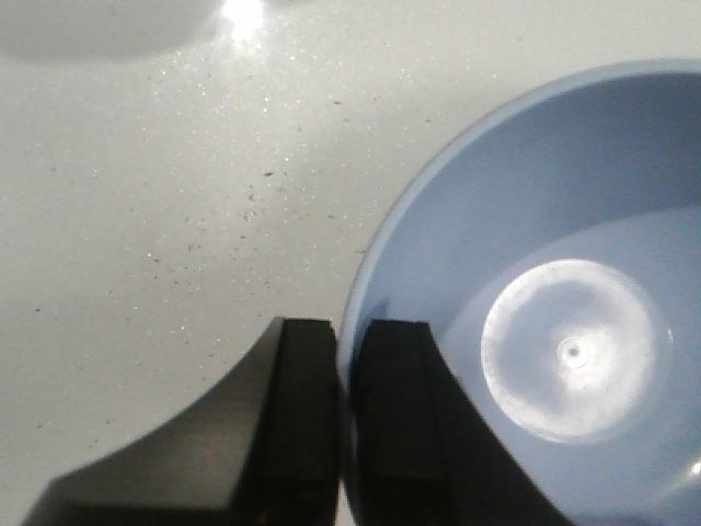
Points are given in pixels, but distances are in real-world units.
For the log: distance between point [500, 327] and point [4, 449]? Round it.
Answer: distance from point [500, 327] to point [4, 449] is roughly 16 centimetres
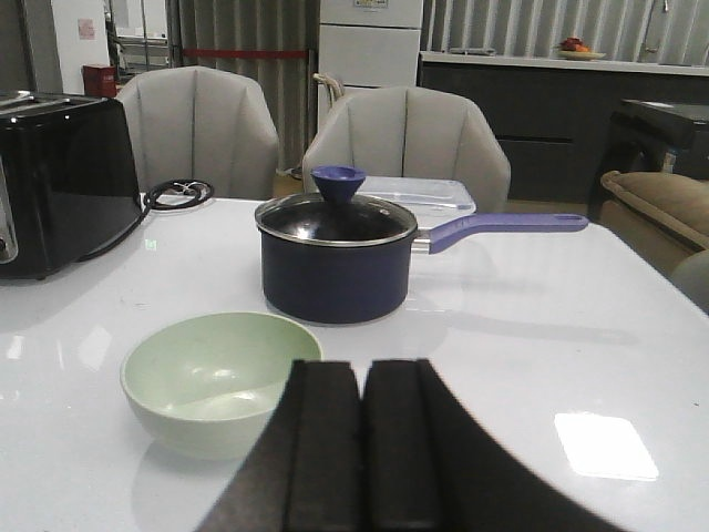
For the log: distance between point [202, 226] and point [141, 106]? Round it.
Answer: distance from point [202, 226] to point [141, 106] is roughly 86 centimetres
